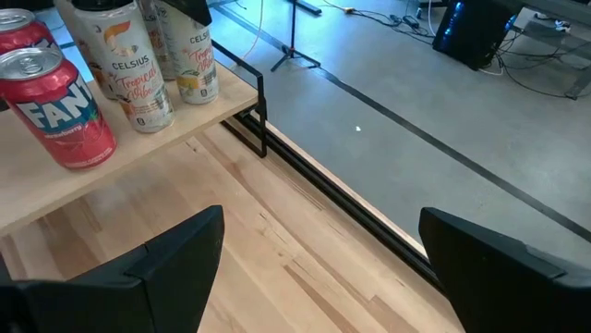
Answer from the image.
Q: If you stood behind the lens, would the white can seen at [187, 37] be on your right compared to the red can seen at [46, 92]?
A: yes
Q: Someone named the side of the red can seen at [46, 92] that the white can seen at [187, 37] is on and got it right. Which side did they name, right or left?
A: right
